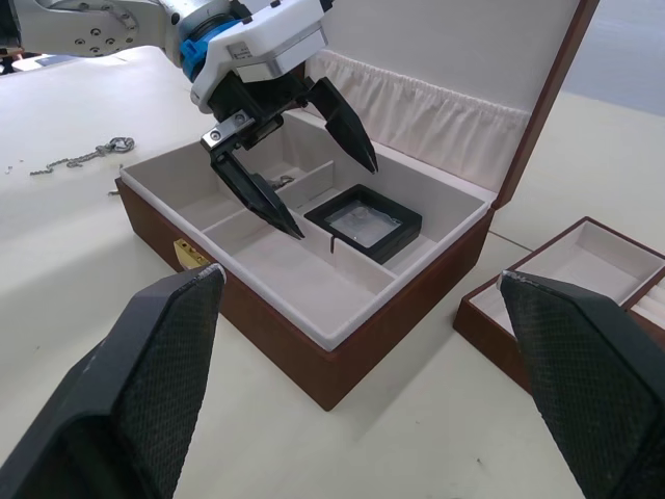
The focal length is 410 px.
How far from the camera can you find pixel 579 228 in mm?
319

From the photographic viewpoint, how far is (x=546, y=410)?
8.4 centimetres

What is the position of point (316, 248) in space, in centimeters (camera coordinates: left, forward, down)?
(1.3, 31.1, 0.2)

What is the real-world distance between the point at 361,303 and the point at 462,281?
82 mm

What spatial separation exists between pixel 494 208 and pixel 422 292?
91 millimetres

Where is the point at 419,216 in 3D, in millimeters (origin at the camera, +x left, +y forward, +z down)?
(-69, 327, -24)

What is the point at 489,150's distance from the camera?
0.961ft

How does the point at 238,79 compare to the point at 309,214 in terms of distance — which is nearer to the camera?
the point at 238,79

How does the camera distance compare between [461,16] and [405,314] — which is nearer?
[405,314]

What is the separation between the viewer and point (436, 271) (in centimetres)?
25.1

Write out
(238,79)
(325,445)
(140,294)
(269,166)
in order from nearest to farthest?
1. (140,294)
2. (325,445)
3. (238,79)
4. (269,166)

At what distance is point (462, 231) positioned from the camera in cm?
26.6

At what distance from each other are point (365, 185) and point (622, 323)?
29.8 centimetres

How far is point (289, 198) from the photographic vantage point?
0.347m

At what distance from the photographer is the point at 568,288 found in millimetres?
83

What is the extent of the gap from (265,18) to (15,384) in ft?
0.812

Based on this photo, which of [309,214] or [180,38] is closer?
[180,38]

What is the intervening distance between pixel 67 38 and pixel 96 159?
18.8cm

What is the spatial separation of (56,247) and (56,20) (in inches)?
6.53

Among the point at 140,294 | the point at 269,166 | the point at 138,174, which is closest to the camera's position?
the point at 140,294

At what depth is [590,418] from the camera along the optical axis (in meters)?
0.070

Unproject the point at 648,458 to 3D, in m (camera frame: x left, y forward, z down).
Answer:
(-0.047, 0.061, 0.032)

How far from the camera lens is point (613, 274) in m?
0.307
